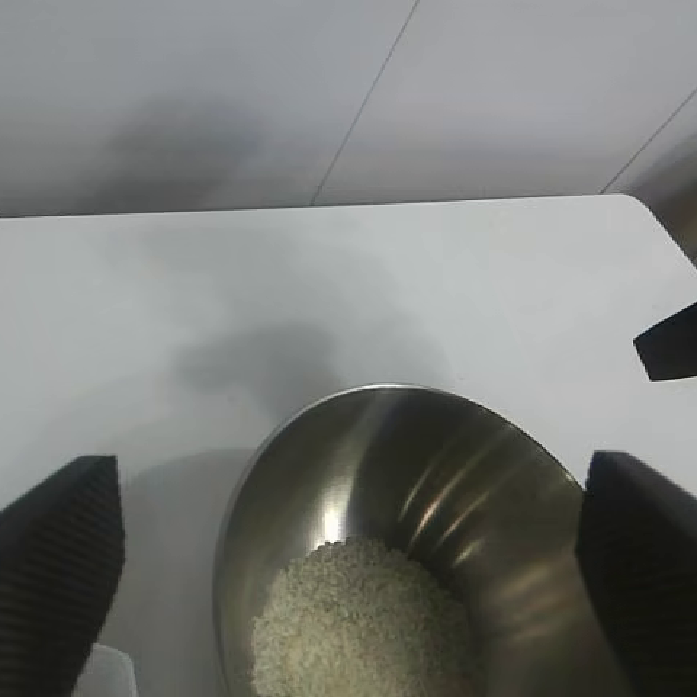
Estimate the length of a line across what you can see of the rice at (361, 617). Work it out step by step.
True size ≈ 12.0 cm
Edges: (257, 617), (466, 617)
Apparent size = 466 - 257 = 209 px
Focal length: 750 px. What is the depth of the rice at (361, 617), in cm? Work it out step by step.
Depth = focal length · true size / apparent size = 750 · 12.0 / 209 = 43.1 cm
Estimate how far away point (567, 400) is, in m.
0.61
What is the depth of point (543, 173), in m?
0.88
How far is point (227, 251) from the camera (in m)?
0.55
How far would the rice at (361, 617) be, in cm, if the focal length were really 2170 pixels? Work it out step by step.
Depth = focal length · true size / apparent size = 2170 · 12.0 / 209 = 124.6 cm
